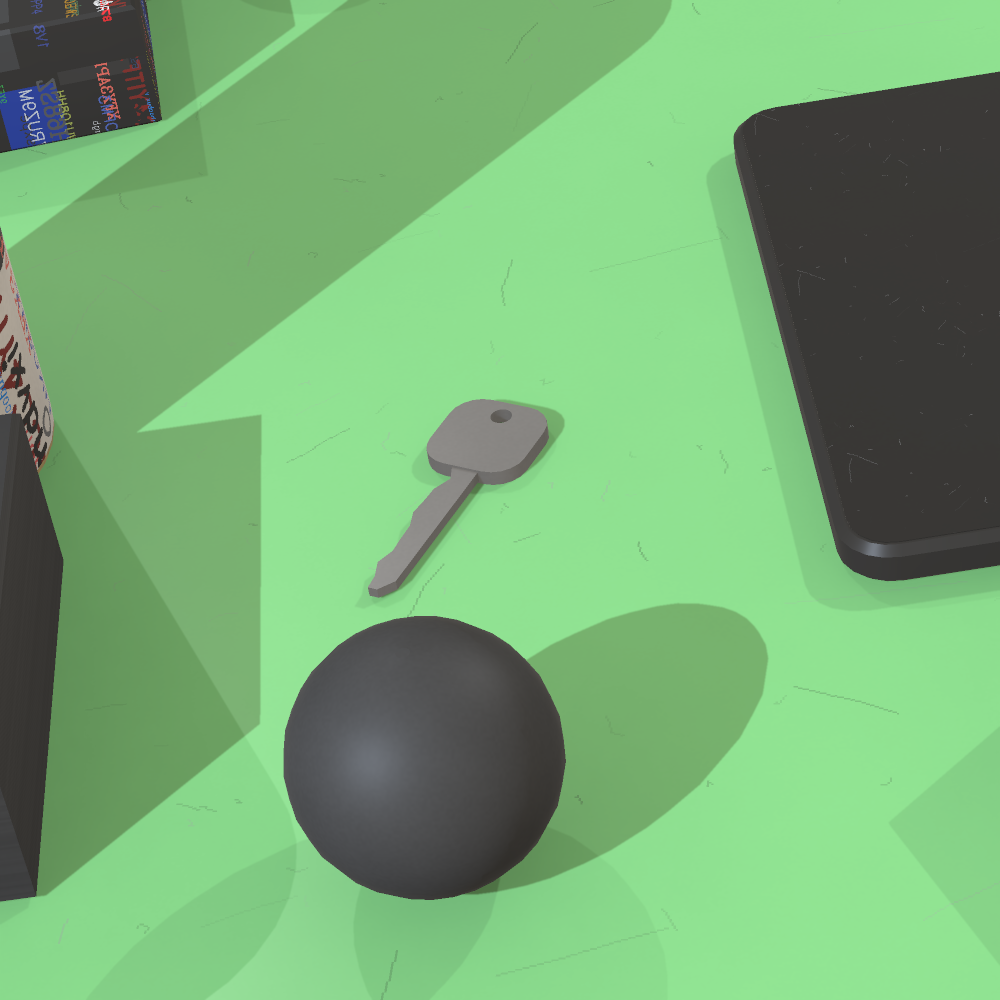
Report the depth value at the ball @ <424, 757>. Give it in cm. Roughly 44.8 cm.
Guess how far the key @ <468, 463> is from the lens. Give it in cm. Roughly 55.4 cm.
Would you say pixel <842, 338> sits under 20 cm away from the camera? No.
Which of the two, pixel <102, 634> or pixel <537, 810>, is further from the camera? Pixel <102, 634>.
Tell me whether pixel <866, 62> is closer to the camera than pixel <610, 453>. No.
